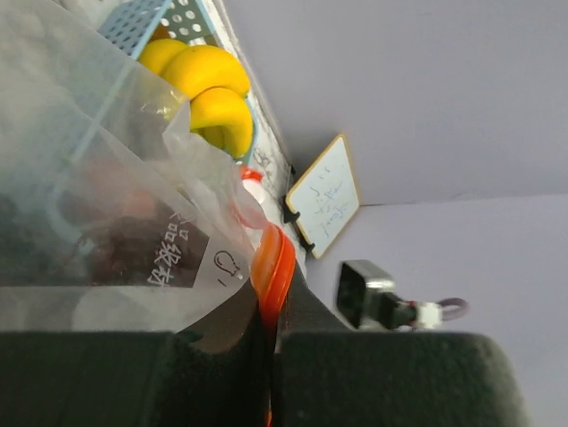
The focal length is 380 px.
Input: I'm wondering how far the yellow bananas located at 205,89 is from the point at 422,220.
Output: ~80.5 centimeters
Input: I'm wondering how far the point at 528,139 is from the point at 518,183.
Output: ~15.7 centimeters
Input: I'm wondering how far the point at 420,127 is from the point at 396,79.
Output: ~14.0 centimeters
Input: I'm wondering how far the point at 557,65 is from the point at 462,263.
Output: ~46.8 centimeters
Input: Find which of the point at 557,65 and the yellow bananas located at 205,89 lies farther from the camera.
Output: the point at 557,65
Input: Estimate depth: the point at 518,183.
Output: ~90.3 centimeters
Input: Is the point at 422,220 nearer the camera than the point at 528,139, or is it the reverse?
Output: the point at 528,139
